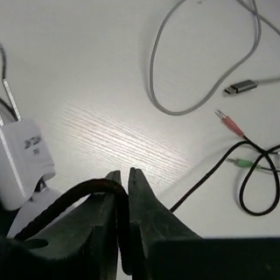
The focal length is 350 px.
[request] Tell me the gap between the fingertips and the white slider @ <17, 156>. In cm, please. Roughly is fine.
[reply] The distance from the fingertips to the white slider @ <17, 156> is 5 cm.
